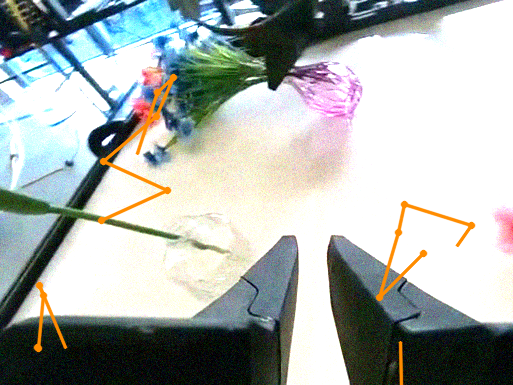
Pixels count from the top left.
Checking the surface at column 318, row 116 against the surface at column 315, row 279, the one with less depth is the surface at column 315, row 279.
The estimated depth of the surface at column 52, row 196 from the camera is 250.1 cm.
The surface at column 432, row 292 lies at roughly 25.6 cm from the camera.
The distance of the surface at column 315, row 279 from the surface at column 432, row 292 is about 9.5 cm.
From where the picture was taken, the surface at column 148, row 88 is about 63.9 cm away.
